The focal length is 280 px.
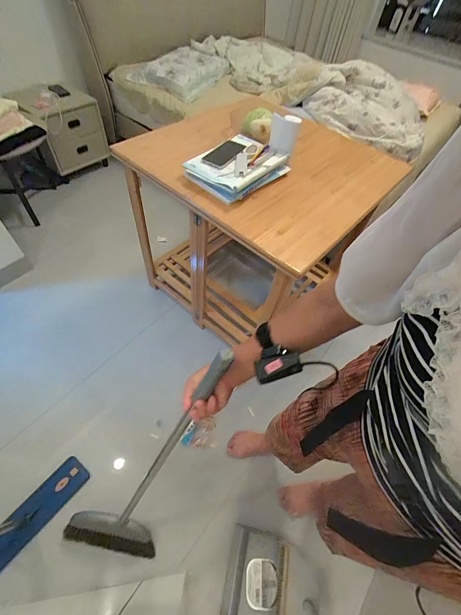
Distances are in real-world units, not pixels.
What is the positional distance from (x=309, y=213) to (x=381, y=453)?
704 mm

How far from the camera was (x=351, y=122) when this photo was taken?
4.872 ft

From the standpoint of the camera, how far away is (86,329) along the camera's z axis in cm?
157.1

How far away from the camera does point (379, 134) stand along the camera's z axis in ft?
4.856

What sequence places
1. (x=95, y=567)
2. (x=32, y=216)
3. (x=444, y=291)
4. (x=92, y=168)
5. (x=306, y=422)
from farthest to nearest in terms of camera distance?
1. (x=92, y=168)
2. (x=32, y=216)
3. (x=95, y=567)
4. (x=306, y=422)
5. (x=444, y=291)

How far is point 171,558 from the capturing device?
979mm

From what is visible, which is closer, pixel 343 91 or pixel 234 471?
pixel 234 471

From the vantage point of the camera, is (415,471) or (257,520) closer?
(415,471)

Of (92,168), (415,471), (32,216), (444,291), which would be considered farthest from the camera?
(92,168)

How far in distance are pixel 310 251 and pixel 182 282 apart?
0.996 m

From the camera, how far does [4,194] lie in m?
1.792

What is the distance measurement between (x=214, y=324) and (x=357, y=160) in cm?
94.7

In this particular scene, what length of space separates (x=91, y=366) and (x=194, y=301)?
0.738 m

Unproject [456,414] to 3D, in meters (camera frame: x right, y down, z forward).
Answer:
(0.161, 0.076, 0.202)

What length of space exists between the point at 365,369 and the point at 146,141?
109.5 centimetres

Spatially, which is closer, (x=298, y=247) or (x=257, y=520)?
(x=298, y=247)

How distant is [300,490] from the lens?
1100 mm

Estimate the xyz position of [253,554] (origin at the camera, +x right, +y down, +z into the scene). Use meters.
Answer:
(0.077, 0.825, 0.947)

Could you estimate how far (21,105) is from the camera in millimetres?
1794

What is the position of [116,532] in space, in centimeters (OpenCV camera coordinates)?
(-37.4, 73.6, 92.8)

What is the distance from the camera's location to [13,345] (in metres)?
1.575

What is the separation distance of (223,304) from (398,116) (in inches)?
56.45

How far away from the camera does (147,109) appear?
201.9 centimetres
